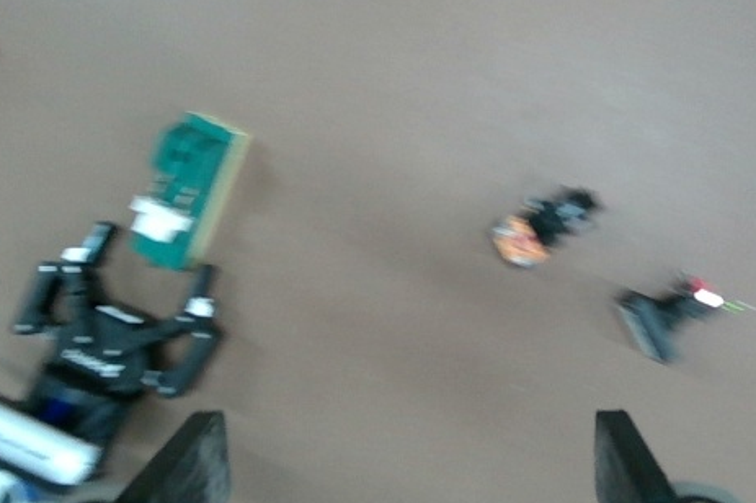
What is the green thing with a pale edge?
It looks like a green block-shaped part with a white piece on it, though it is too blurry to name for sure.
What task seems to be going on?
The gripper seems to be moving over some scattered parts, perhaps to pick one up.
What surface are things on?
A plain brownish-grey surface
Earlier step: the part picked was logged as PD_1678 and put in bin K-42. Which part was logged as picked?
The part logged as picked was PD_1678.
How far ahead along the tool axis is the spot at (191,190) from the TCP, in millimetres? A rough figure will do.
Roughly 326 mm.
